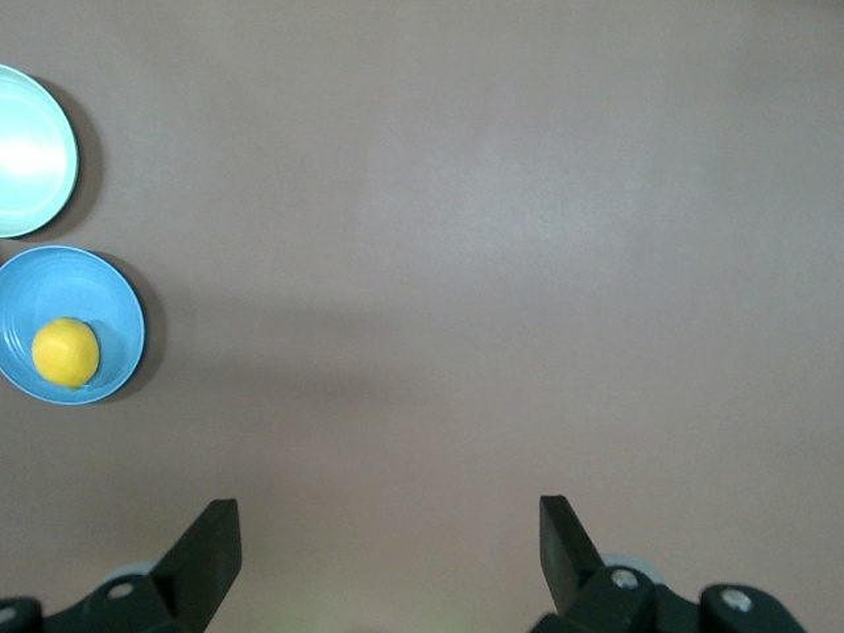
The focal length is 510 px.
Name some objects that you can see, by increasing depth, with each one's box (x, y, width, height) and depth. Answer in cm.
1. yellow lemon: [32, 318, 67, 71]; 59.8 cm
2. blue plate: [0, 65, 78, 172]; 61.4 cm
3. blue plate: [0, 245, 145, 160]; 64.1 cm

